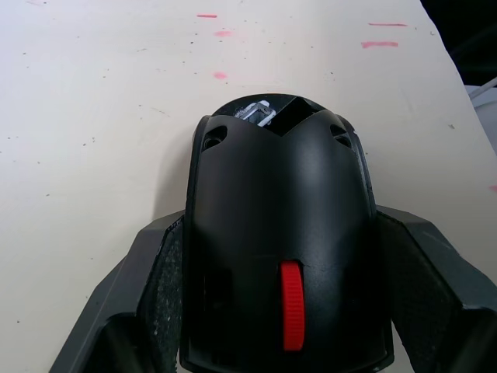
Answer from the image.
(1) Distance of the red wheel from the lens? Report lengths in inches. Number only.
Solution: 2.6
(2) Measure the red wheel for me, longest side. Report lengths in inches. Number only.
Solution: 0.8
